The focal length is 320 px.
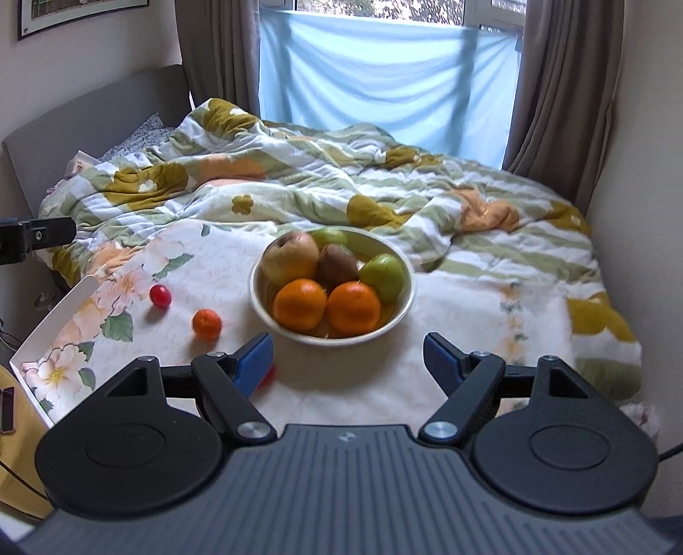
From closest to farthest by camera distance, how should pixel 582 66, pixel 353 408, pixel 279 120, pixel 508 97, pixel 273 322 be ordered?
1. pixel 353 408
2. pixel 273 322
3. pixel 582 66
4. pixel 508 97
5. pixel 279 120

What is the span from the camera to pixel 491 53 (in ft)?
3.43

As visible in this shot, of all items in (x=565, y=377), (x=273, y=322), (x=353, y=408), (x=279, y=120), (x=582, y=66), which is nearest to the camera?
(x=565, y=377)

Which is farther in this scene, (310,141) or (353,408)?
(310,141)

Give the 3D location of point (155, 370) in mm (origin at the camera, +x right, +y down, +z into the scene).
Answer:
(-54, 30, 75)

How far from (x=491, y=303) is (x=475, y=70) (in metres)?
1.24

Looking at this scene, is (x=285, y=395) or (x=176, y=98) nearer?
(x=285, y=395)

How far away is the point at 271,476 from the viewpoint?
0.04 m

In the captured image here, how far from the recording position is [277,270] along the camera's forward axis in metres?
0.34

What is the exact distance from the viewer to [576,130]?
3.157 feet

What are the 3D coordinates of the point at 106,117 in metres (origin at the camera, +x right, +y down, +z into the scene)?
(-1.033, -0.635, 0.970)

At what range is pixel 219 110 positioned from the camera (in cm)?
106.0

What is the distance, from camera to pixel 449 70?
1.17 meters

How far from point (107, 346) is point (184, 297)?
12.4cm

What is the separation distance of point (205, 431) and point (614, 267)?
1177mm

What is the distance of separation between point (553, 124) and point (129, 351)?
4.760 ft

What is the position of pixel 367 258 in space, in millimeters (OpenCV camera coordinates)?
(29, -9, 425)

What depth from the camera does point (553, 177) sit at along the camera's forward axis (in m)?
1.13

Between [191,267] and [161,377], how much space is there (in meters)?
0.38

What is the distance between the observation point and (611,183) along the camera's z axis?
84.7cm

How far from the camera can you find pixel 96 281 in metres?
0.35

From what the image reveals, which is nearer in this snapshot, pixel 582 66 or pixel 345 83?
pixel 582 66

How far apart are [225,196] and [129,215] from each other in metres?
0.34
